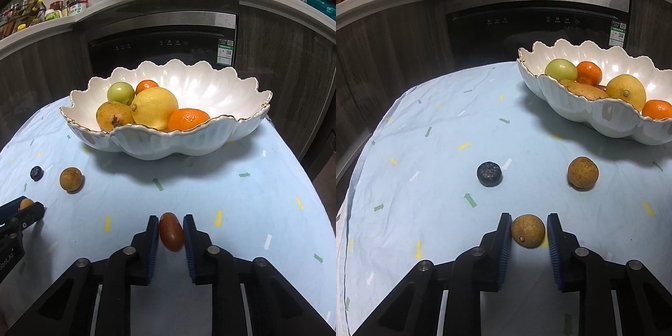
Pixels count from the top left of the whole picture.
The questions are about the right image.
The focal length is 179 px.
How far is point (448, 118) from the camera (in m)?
0.21
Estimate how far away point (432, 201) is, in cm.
13.8
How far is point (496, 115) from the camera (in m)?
0.21
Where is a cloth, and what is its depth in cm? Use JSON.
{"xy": [438, 138], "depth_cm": 18.8}
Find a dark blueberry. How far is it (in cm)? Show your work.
Pixel: (489, 174)
Endpoints: (483, 162), (495, 185)
Apparent size = sqrt((495 - 483)^2 + (185 - 162)^2) = 26 px
Actual size ≈ 2.2 cm
Distance from the camera = focal length * actual size / apparent size = 179 * 2.2 / 26 = 15.1 cm
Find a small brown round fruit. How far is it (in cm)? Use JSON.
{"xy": [528, 230], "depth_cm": 10.7}
